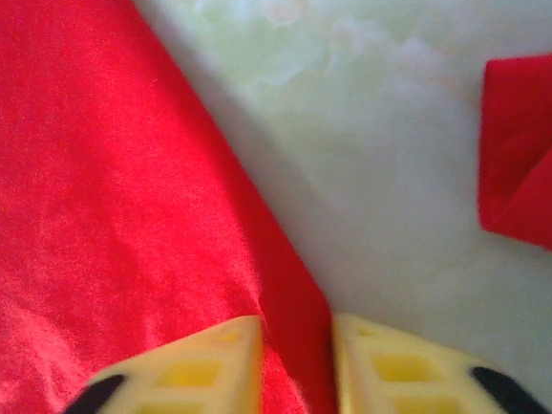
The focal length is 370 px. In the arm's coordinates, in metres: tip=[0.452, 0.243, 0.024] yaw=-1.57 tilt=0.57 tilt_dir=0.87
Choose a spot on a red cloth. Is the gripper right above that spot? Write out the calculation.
Red cloth: pixel (537, 131)
Going straight down, the gripper lands at: (297, 330)
Error right in the picture: about 0.050 m
Error up in the picture: about 0.047 m
Picture right, in the arm's axes = (cos(yaw), sin(yaw)) = (cos(-1.57), sin(-1.57)) = (0.001, -1.000)
Picture up, in the arm's axes = (-sin(yaw), cos(yaw)) = (1.000, 0.001)
Move = error right * picture right + error up * picture up = 0.050 * (0.001, -1.000) + 0.047 * (1.000, 0.001) = (0.047, -0.050) m
Goal = tip + move = (0.452, 0.243) + (0.047, -0.050) = (0.499, 0.193) m
Distance to move = sqrt(0.047^2 + (-0.050)^2) = 0.069 m
Lined up (within 0.02 m)? 0.069 >= 0.02, so no
